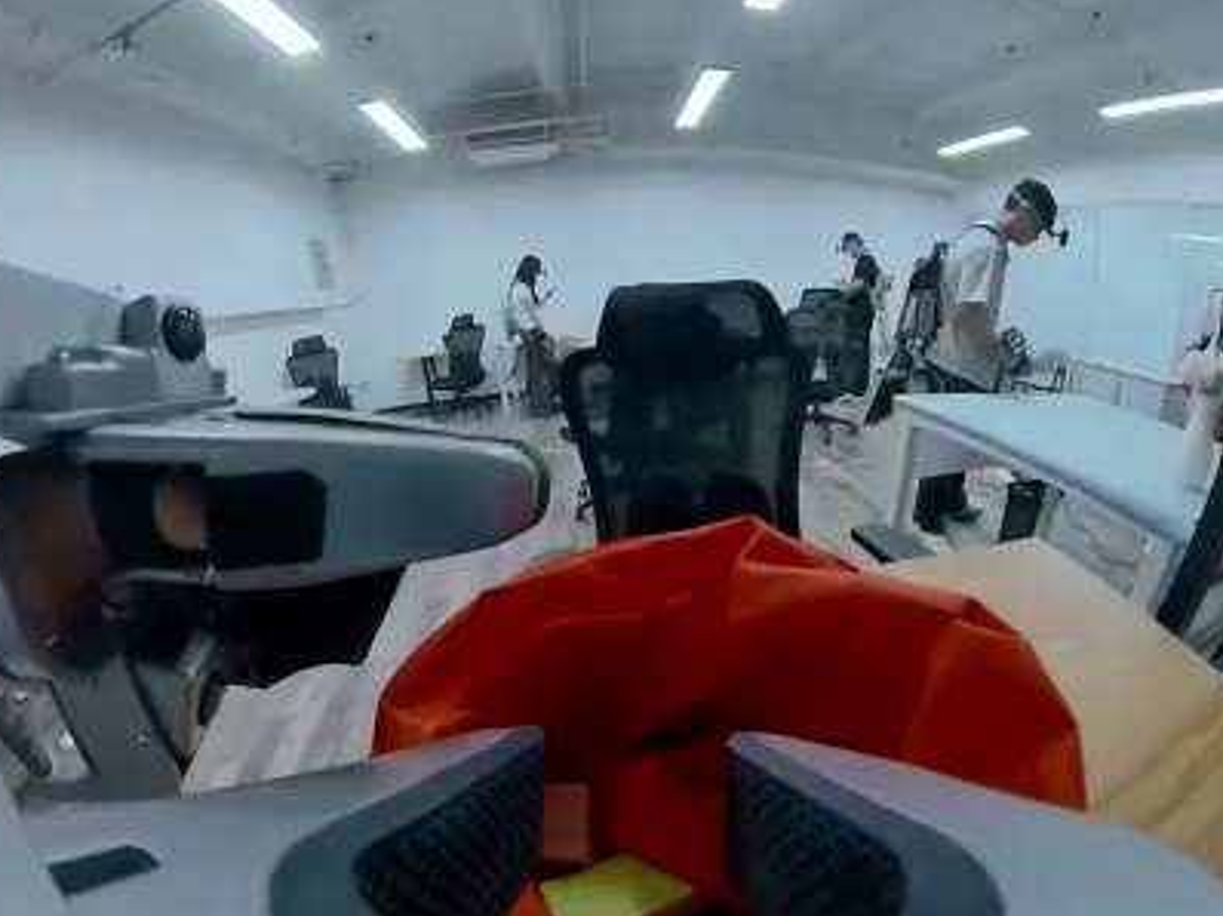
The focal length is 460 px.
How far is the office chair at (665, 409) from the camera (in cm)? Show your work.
True span ≈ 49.6 cm
Edge pixels: (564, 413), (807, 405)
Span in pixels = √((807 − 564)² + (413 − 405)²) = 243 px
Distance from the camera = focal length × true span ÷ span in pixels = 460 × 49.6 ÷ 243 = 93.9 cm
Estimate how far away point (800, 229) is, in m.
4.856
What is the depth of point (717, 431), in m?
0.908
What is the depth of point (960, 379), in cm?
167.4
